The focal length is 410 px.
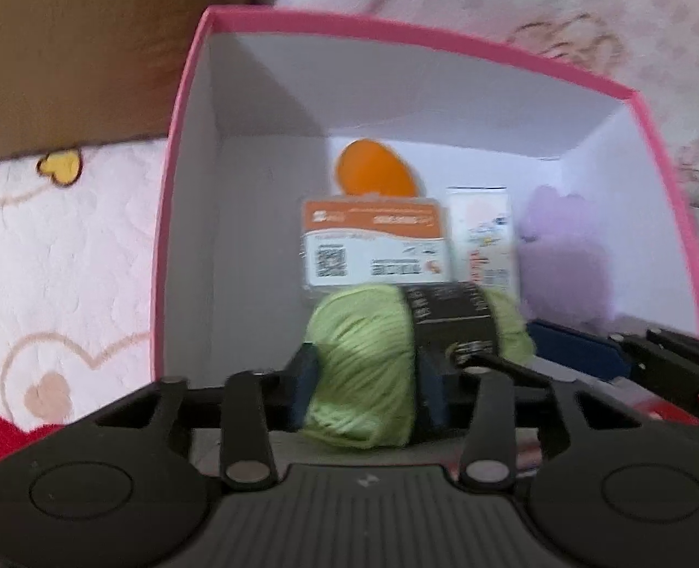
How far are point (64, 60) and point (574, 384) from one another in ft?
0.865

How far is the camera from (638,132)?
218mm

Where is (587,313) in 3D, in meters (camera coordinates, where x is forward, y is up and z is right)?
(0.245, -0.022, 0.162)

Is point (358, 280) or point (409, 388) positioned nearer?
point (409, 388)

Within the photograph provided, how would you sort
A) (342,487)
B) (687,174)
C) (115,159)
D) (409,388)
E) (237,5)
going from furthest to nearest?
(687,174)
(115,159)
(237,5)
(409,388)
(342,487)

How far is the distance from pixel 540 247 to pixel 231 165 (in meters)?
0.210

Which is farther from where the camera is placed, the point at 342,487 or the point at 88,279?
the point at 88,279

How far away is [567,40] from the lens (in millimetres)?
202

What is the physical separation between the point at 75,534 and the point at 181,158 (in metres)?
0.137

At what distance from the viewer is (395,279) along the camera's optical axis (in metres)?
0.215

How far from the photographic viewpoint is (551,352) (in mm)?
177

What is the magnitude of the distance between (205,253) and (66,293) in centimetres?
9.7

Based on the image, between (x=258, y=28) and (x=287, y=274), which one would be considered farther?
(x=287, y=274)

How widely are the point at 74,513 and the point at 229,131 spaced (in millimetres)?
248

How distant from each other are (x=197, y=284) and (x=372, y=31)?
0.498 feet

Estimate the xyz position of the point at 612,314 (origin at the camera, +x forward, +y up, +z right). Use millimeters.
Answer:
(256, -26, 192)

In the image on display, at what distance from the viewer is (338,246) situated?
213 millimetres

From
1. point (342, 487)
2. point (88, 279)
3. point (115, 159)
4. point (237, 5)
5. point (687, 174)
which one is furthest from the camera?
point (687, 174)

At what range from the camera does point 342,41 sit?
18.3 cm

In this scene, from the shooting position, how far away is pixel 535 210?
26.1 cm

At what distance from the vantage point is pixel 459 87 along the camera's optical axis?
8.74 inches

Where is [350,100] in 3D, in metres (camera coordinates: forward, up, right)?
(0.233, 0.112, 0.000)

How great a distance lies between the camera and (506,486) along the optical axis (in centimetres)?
5.8
